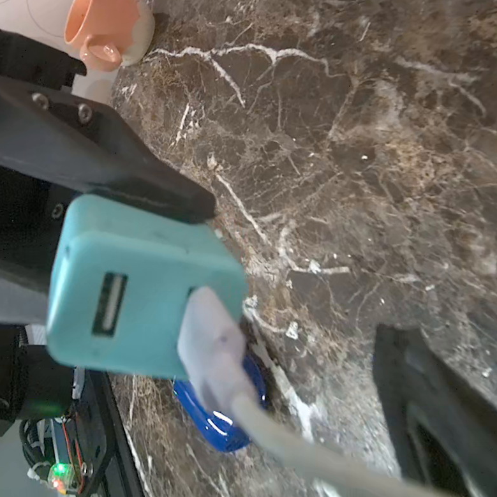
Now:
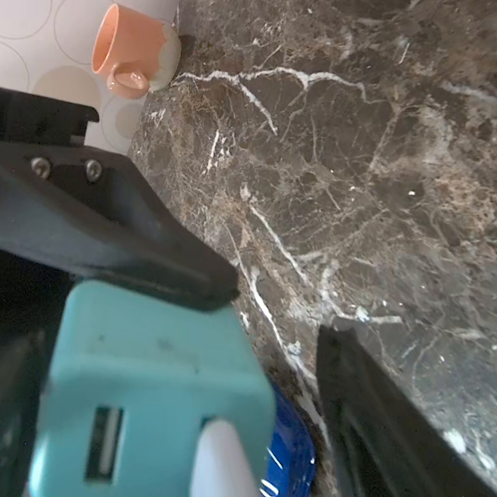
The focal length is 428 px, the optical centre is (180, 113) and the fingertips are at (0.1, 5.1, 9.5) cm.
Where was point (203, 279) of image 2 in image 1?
[186, 196]
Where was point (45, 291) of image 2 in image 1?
[30, 223]
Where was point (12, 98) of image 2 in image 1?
[12, 40]
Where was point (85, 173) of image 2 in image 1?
[78, 114]
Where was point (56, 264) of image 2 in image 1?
[56, 181]
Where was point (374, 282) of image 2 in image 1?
[327, 237]
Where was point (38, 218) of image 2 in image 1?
[42, 140]
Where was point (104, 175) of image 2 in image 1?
[94, 118]
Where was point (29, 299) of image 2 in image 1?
[16, 228]
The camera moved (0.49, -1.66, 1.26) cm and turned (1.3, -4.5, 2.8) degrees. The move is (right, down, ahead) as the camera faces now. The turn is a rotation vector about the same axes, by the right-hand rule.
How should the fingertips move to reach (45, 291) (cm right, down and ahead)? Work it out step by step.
Same point in image 1: (30, 223)
Lens distortion: small
Corrected for the turn = (30, 223) rotated by (-1.3, 4.5, -2.8) degrees = (72, 237)
Parallax in y = 237 - 291 = -54 px
Pixels from centre = 237 - 113 = 124 px
Depth = (focal length * move down - pixels from centre * move ahead) / parallax = (428 * (-1.66) - 124 * 1.26) / (-54) = (-710.48 - 156.24) / (-54) = -866.72 / (-54) = 16.1 cm
Right of the camera: about -5.1 cm
Down from the camera: about 6.2 cm
Offset = (right, down, depth) - fingertips = (-5.1, 6.2, 16.1) - (0.1, 5.1, 9.5) = (-5.2, 1.1, 6.6) cm
Would the fingertips close on that exact spot? no
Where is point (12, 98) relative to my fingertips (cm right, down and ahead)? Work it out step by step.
Same point in image 1: (12, 40)
Lens distortion: small, but non-square pixels can throw off triangulation
Depth by eye: about 14.7 cm
Right of the camera = (x - centre x) * depth / focal length = (12 - 180) * 14.7 / 428 = -5.8 cm
Down from the camera = (y - centre y) * depth / focal length = (98 - 113) * 14.7 / 428 = -0.5 cm
Offset = (right, down, depth) - fingertips = (-5.8, -0.5, 14.7) - (0.1, 5.1, 9.5) = (-5.9, -5.6, 5.2) cm
Would the fingertips close on that exact spot? no
